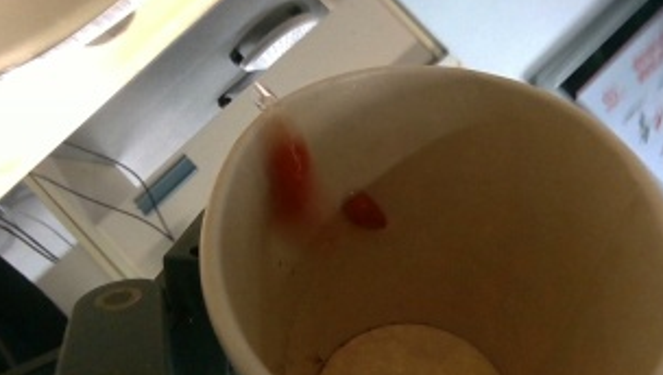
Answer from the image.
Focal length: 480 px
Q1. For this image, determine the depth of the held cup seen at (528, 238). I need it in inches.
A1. approx. 4.1 inches

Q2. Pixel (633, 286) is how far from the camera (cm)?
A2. approx. 7.4 centimetres

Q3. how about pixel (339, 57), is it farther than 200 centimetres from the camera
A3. no

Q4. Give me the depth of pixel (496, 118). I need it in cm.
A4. approx. 9.4 centimetres

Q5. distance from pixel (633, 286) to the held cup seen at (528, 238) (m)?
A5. approx. 0.032 metres

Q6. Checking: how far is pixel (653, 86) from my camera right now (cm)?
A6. approx. 134.6 centimetres

